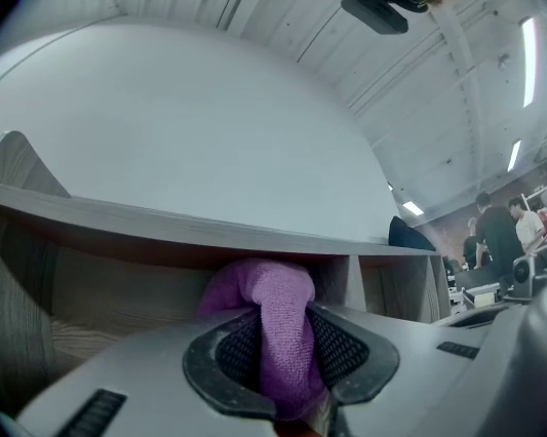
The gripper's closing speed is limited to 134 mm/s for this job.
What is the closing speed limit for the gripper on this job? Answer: 134 mm/s
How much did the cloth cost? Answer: The photo can't show that.
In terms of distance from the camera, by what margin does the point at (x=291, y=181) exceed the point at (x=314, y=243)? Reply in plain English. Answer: From the camera, the point at (x=291, y=181) is more distant than the point at (x=314, y=243) by 221 mm.
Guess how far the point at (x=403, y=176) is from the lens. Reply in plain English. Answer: Measured from the camera, the point at (x=403, y=176) is 2163 mm away.
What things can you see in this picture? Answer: I can see a purple cloth, black gripper jaws, a wood-grain shelf, a white wall, ceiling lights and some people in the background.
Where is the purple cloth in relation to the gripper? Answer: The purple cloth is between the gripper's two black jaws.
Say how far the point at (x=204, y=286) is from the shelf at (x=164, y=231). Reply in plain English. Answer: Measured point to point, the point at (x=204, y=286) and the shelf at (x=164, y=231) are 140 mm apart.
